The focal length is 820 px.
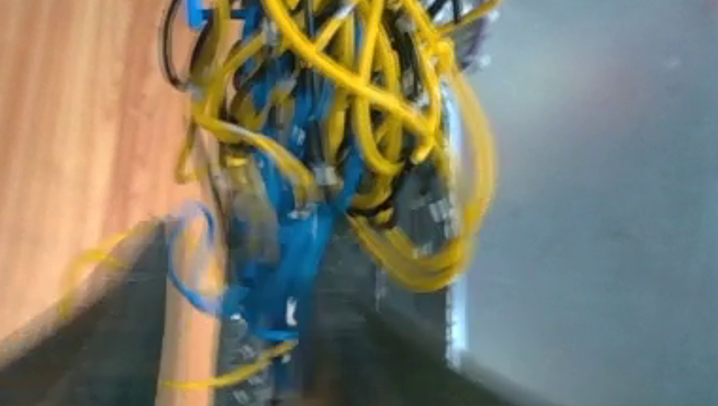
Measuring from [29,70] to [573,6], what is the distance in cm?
47.3

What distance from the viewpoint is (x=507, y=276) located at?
56.0 centimetres

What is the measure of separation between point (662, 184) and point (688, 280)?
0.257 ft

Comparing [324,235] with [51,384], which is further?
[324,235]

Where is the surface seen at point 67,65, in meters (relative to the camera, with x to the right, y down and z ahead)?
(-0.151, -0.071, 0.404)

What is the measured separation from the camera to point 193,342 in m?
0.411

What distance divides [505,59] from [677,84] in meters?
0.225

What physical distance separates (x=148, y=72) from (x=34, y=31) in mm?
65

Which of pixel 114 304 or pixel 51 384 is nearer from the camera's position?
pixel 51 384

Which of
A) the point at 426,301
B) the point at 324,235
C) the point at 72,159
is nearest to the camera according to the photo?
the point at 324,235

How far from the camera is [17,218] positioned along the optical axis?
36.8 centimetres

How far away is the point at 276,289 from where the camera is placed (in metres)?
0.128

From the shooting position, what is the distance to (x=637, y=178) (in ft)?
2.251

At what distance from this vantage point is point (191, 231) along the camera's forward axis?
424 millimetres

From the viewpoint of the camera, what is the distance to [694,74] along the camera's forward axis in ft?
2.601

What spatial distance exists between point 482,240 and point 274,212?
0.439 metres

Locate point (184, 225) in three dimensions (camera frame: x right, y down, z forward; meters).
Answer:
(-0.092, 0.012, 0.421)

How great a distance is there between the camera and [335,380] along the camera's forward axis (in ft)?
0.287

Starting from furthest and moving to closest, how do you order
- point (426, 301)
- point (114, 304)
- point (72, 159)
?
point (426, 301), point (72, 159), point (114, 304)

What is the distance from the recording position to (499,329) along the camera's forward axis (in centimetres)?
54.3

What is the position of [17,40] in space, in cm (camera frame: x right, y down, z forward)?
(-17.2, -8.2, 39.0)

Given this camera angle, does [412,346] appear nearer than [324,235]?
Yes

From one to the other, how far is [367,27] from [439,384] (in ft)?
0.197
